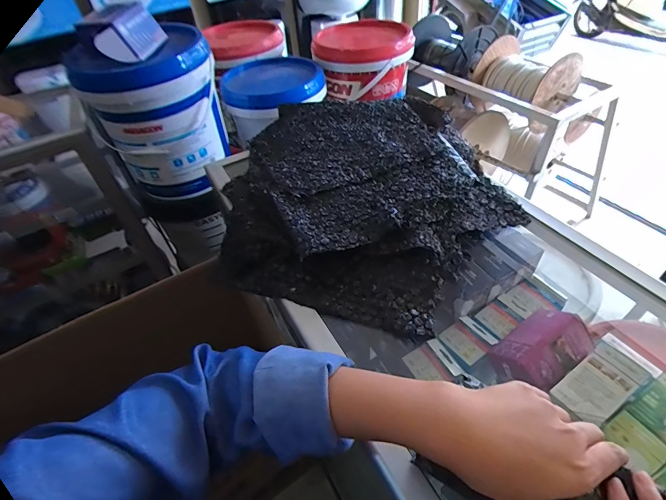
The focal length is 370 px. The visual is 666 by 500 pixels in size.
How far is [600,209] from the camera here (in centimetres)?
211.4

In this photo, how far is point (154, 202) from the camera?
3.571 ft

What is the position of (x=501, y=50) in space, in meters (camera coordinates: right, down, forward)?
(0.649, -0.768, 1.409)

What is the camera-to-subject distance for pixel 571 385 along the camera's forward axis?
16.61 inches

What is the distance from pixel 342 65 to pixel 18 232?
105.6 centimetres

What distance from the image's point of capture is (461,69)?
5.016 ft

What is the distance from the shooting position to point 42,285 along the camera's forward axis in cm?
120.1

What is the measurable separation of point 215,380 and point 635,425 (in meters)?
0.46

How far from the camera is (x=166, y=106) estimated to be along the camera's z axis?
2.678 ft

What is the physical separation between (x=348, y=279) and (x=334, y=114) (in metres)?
0.39

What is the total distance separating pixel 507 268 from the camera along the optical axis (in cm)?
54.2

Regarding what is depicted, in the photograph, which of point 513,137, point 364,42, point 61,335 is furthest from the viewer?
point 513,137

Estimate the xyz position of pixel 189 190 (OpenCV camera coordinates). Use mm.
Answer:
(-390, -163, 994)

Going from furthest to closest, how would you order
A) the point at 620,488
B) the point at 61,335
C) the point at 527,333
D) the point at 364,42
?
the point at 364,42
the point at 61,335
the point at 527,333
the point at 620,488

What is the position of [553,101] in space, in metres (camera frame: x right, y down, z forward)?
(0.790, -0.534, 1.313)

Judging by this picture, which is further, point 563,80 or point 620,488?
point 563,80

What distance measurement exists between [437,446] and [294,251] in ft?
0.98

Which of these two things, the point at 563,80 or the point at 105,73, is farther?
the point at 563,80

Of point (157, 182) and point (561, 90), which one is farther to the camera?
point (561, 90)

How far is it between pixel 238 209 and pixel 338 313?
9.44 inches

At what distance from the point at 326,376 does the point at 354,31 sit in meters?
1.29

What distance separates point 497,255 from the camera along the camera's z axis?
55.1 cm

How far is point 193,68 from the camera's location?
31.34 inches
